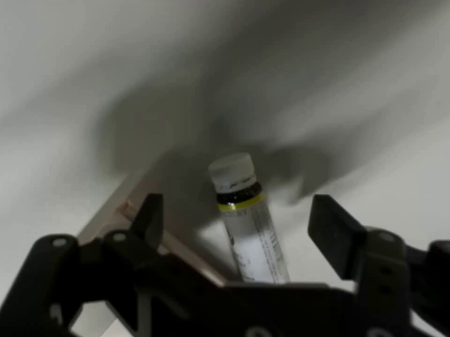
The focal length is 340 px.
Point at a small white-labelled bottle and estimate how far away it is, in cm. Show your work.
Position in the image: (249, 229)
Opposite edges: (225, 228), (270, 215)
Size in pixels = sqrt((270 - 225)**2 + (228 - 215)**2) = 47 px
True size ~ 2.3 cm
Depth = focal length * true size / size in pixels = 340 * 2.3 / 47 = 16.6 cm
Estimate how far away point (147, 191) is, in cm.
18.8
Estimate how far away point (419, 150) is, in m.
0.191
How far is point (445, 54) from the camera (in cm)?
18.1
